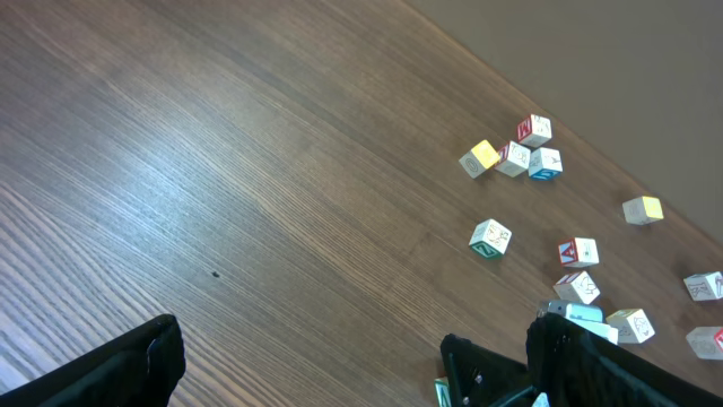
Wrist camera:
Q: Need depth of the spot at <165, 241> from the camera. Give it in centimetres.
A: Its depth is about 33.9 centimetres.
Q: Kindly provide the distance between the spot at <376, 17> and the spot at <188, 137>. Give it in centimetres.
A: I'd say 31.0 centimetres.
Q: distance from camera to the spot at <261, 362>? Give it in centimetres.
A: Looks like 32.6 centimetres.
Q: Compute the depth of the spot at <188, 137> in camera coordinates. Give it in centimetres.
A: Around 37.8 centimetres.
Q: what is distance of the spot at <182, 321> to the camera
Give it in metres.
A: Looks like 0.320 metres.
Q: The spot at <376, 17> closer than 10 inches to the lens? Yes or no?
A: No.
